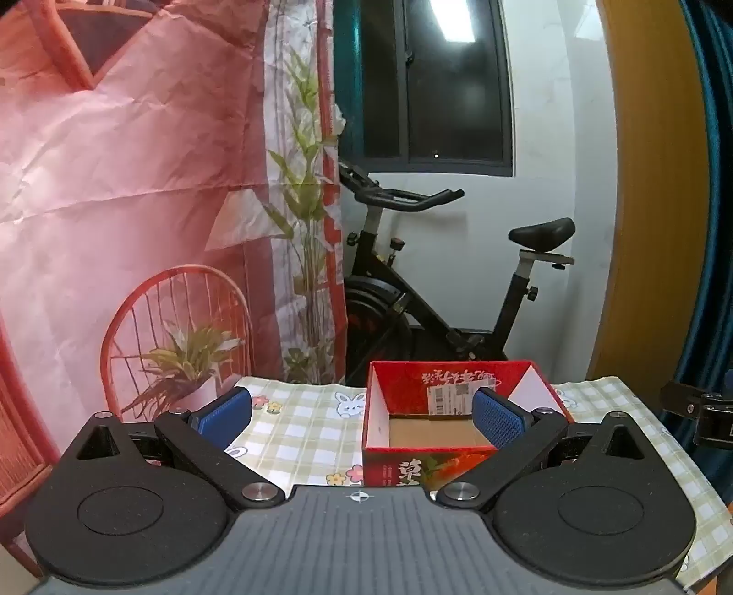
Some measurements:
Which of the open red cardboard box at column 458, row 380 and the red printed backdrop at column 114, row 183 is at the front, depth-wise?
the red printed backdrop
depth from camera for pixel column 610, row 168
~0.772 m
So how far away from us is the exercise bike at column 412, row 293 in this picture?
~1.300 m
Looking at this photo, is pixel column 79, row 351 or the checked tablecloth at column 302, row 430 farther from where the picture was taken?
the checked tablecloth at column 302, row 430
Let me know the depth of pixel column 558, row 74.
~0.998 m
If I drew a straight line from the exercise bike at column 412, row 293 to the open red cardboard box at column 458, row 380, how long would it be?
~0.725 m
